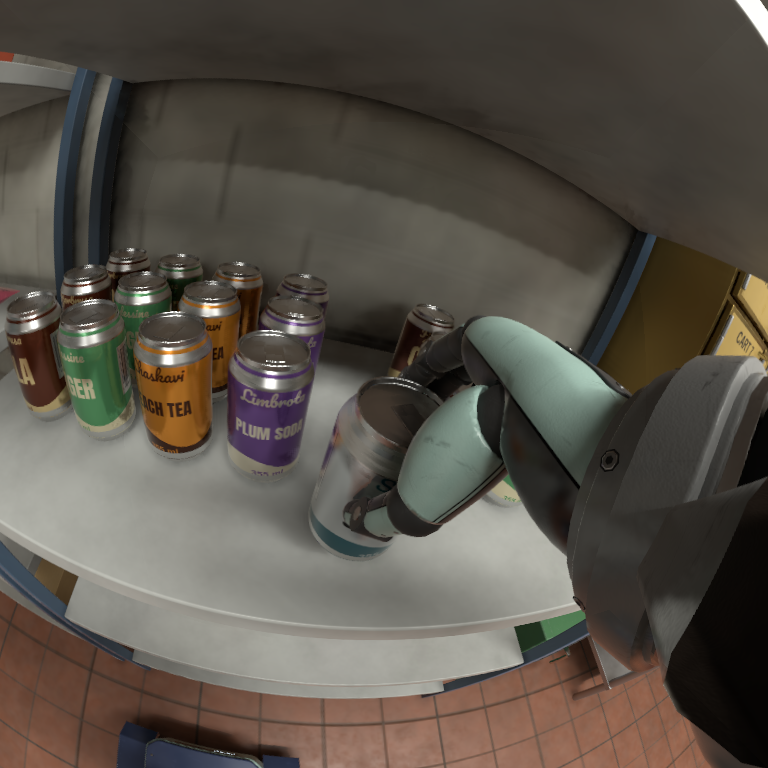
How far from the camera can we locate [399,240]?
1.597 feet

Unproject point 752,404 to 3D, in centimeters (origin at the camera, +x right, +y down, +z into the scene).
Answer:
(5.4, 0.3, 2.7)

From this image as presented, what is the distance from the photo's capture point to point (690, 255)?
1.267 ft

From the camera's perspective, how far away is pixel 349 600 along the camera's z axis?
0.674 feet

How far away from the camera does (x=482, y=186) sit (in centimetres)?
44.4

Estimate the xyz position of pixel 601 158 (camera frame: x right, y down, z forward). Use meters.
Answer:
(0.245, -0.254, 0.259)

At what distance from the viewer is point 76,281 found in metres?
0.23

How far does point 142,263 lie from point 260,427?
0.31 m

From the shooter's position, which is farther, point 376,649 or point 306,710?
point 306,710

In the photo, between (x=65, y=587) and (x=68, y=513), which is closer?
(x=68, y=513)

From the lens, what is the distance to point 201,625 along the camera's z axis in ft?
1.39

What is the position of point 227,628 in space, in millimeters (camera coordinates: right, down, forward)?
(-281, 438, 440)

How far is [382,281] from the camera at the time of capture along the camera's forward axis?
521mm

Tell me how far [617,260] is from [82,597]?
4.014ft

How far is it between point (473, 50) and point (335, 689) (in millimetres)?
1243

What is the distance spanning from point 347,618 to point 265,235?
1.649 ft

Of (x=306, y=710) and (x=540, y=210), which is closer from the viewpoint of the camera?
(x=540, y=210)

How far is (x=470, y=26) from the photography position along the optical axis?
0.12m

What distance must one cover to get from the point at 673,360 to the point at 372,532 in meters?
0.60

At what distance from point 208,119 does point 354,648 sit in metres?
0.93

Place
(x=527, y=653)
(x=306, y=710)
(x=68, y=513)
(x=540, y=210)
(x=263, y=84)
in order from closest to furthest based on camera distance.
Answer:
(x=68, y=513)
(x=263, y=84)
(x=540, y=210)
(x=527, y=653)
(x=306, y=710)

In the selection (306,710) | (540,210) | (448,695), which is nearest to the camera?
(540,210)

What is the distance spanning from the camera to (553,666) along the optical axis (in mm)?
949
